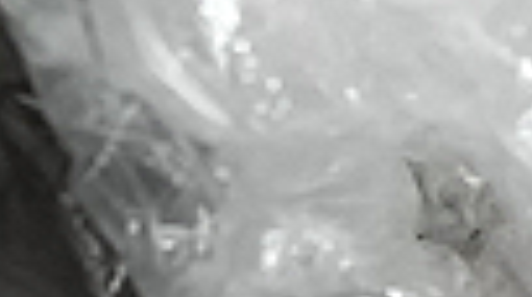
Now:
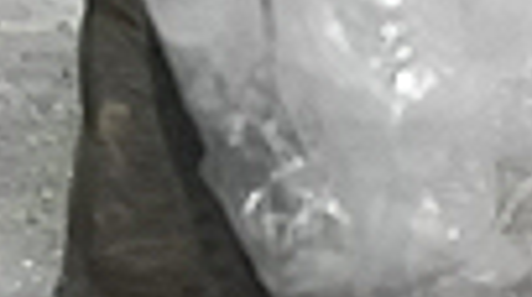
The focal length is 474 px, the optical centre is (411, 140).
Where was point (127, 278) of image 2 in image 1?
out of view
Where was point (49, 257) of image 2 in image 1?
out of view
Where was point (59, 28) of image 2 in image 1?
out of view
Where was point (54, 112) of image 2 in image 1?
out of view
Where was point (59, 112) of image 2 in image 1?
out of view
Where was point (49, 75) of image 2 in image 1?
out of view
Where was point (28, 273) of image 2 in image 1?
out of view
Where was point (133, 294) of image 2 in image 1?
out of view
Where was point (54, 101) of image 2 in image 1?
out of view
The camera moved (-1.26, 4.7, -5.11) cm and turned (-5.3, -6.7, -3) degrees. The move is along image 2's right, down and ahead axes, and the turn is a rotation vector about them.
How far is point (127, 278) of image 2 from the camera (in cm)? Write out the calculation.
In image 1: out of view, so can't triangulate
Depth ~ 16.8 cm
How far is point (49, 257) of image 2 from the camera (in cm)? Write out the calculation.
In image 1: out of view, so can't triangulate
Depth ~ 16.6 cm
